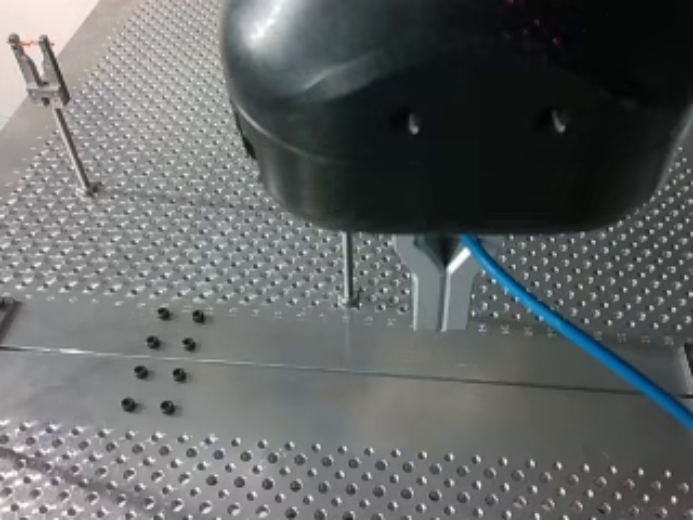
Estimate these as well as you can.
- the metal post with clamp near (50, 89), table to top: 16cm
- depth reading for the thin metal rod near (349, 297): 59cm
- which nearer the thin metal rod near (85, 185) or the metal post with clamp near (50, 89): the metal post with clamp
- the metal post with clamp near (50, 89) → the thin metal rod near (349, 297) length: 32cm
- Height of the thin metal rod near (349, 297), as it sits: 7cm
